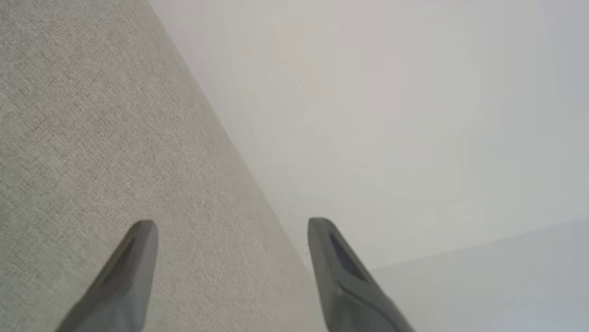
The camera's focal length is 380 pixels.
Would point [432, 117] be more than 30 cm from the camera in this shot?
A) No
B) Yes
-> B
